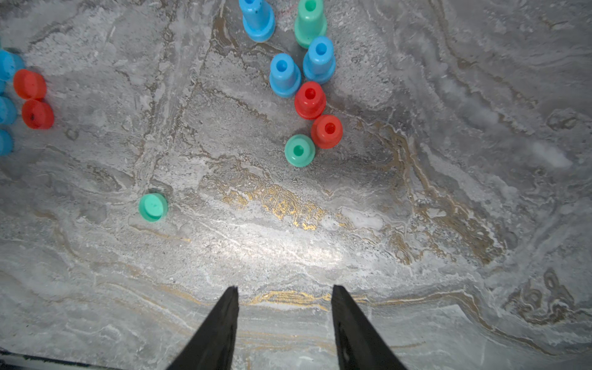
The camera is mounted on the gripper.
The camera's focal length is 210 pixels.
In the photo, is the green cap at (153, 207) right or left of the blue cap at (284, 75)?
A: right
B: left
B: left

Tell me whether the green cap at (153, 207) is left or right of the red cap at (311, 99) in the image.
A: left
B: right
A: left

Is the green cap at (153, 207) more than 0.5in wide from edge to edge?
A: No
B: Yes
B: Yes

